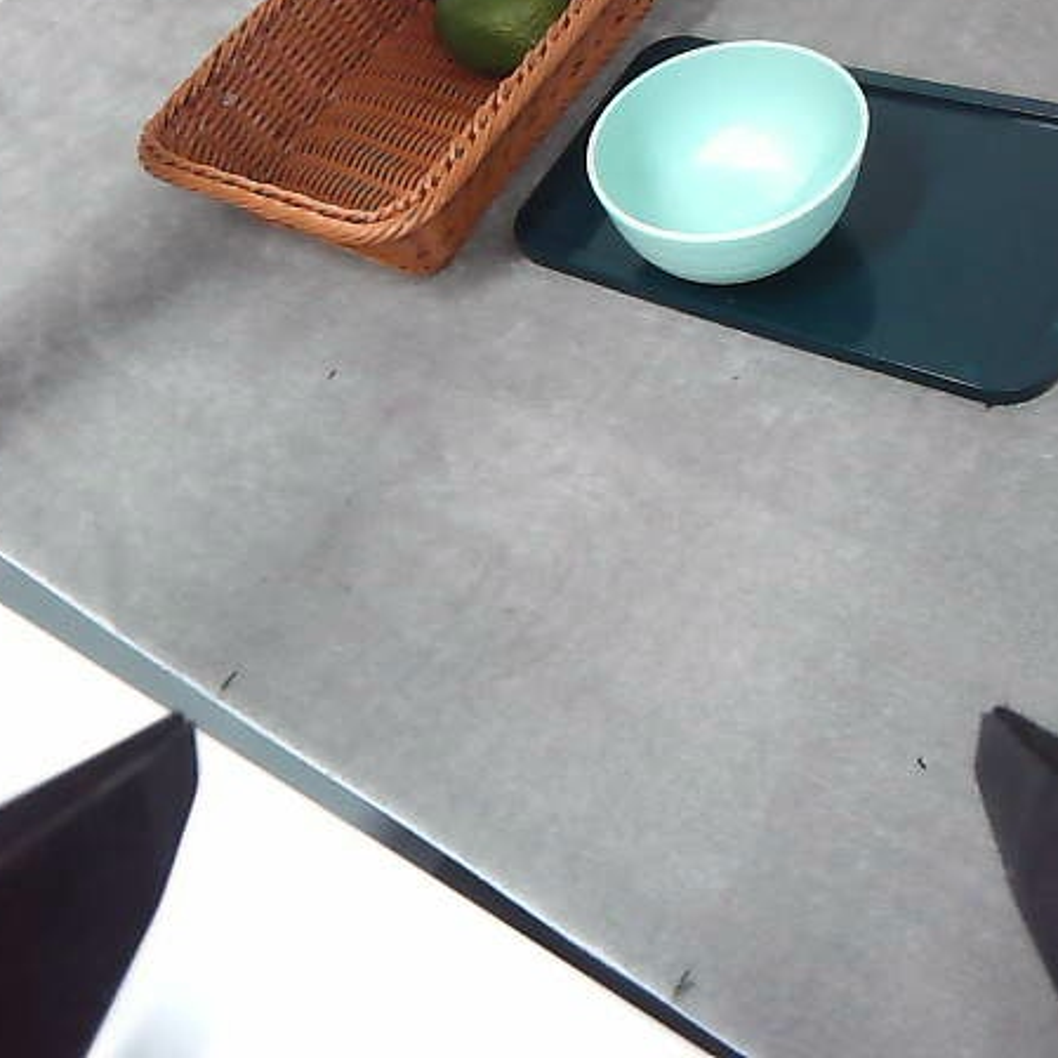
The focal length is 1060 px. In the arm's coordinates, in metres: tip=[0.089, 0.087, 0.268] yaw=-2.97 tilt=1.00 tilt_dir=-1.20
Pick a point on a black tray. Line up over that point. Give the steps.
Black tray: at (957, 279)
Spot straight below the gripper: (817, 1045)
Offset right in the image ~ 0.093 m
Offset up in the image ~ 0.288 m
Image right, in the arm's axes = (cos(yaw), sin(yaw)) = (cos(-2.97), sin(-2.97)) = (-0.985, -0.171)
Image up, in the arm's axes = (-sin(yaw), cos(yaw)) = (0.171, -0.985)
Move = offset right * image right + offset up * image up = 0.093 * (-0.985, -0.171) + 0.288 * (0.171, -0.985) = (-0.042, -0.300) m
Target = tip + move = (0.089, 0.087) + (-0.042, -0.300) = (0.047, -0.213) m
Distance to move = sqrt((-0.042)**2 + (-0.300)**2) = 0.303 m
Lined up to begin with (within 0.02 m)? 0.303 >= 0.02, so no
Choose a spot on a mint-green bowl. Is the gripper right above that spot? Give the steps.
Mint-green bowl: at (726, 151)
Spot straight below the gripper: (817, 1045)
Offset right in the image ~ 0.003 m
Offset up in the image ~ 0.374 m
Image right, in the arm's axes = (cos(yaw), sin(yaw)) = (cos(-2.97), sin(-2.97)) = (-0.985, -0.171)
Image up, in the arm's axes = (-sin(yaw), cos(yaw)) = (0.171, -0.985)
Move = offset right * image right + offset up * image up = 0.003 * (-0.985, -0.171) + 0.374 * (0.171, -0.985) = (0.061, -0.369) m
Target = tip + move = (0.089, 0.087) + (0.061, -0.369) = (0.150, -0.282) m
Distance to move = sqrt(0.061**2 + (-0.369)**2) = 0.374 m
Lined up (within 0.02 m)? 0.374 >= 0.02, so no
